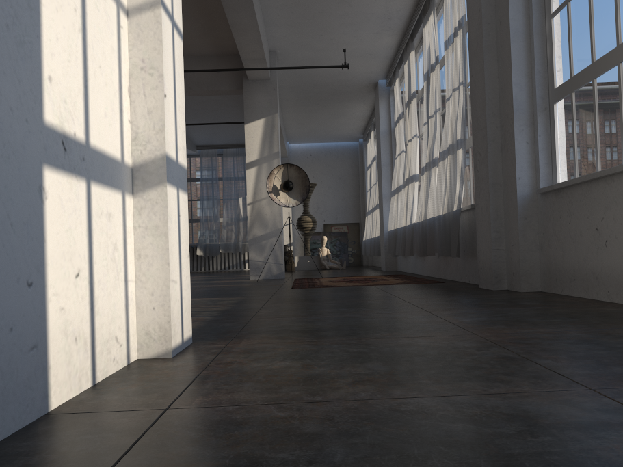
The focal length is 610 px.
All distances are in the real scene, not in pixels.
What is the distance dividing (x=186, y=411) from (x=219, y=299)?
4.26m

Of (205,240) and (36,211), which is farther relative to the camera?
(205,240)

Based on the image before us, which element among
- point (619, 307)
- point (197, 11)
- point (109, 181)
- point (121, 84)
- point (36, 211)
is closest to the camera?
point (36, 211)

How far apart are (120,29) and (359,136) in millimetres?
16479

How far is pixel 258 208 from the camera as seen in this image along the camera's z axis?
1052 centimetres

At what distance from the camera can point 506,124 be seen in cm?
536

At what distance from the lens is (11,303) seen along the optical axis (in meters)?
1.41

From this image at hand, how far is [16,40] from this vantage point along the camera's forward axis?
149 cm

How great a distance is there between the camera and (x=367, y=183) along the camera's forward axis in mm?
17785

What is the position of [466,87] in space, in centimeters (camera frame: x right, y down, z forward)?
(181, -170, 703)

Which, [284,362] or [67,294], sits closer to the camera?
[67,294]

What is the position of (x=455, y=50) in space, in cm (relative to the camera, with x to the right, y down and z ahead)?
(167, -212, 701)

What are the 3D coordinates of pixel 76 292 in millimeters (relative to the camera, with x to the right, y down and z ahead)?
(-687, 174, 1792)

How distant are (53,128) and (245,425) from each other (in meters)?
0.96

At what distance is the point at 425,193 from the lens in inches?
325

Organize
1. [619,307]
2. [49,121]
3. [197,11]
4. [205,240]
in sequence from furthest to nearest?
[205,240]
[197,11]
[619,307]
[49,121]

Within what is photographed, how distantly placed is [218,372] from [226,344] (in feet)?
2.15

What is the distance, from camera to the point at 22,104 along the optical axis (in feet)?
4.93

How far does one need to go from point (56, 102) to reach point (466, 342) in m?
1.73

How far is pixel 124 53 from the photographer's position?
2.36 metres

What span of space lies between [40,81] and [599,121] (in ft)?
12.5

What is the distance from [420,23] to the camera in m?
9.10

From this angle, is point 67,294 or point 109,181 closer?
point 67,294
